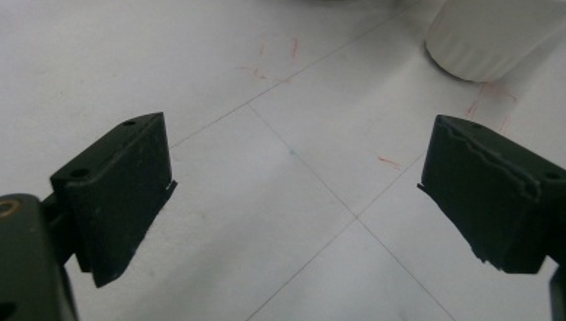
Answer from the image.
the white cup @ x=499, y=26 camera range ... 18 cm.
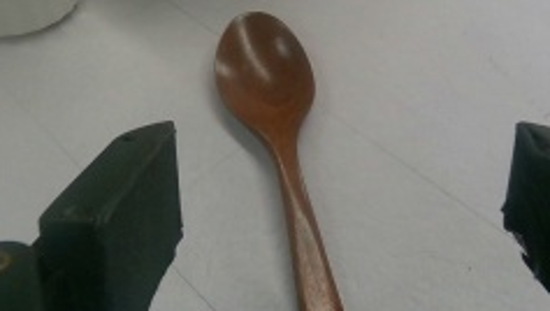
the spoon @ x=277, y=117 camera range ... 20 cm.
